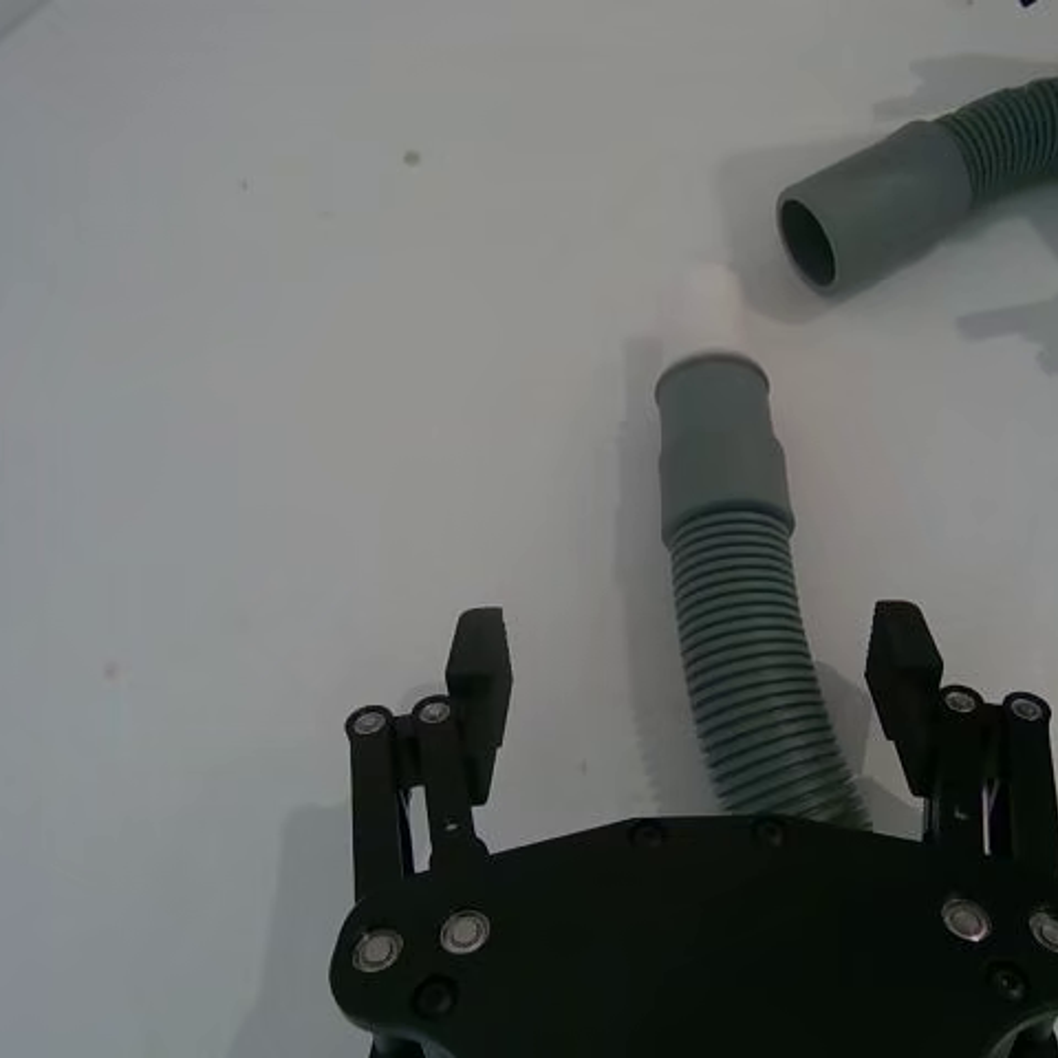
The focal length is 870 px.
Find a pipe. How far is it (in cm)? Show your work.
Location: (724, 585)
Opposite edges: (675, 615), (797, 587)
Size in pixels = √((797 − 675)² + (615 − 587)²) = 125 px
Real size ≈ 2.0 cm
Distance = focal length × real size ÷ size in pixels = 870 × 2.0 ÷ 125 = 13.9 cm
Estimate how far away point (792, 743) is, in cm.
14.1
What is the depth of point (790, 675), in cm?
14.5
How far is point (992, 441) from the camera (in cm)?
18.8
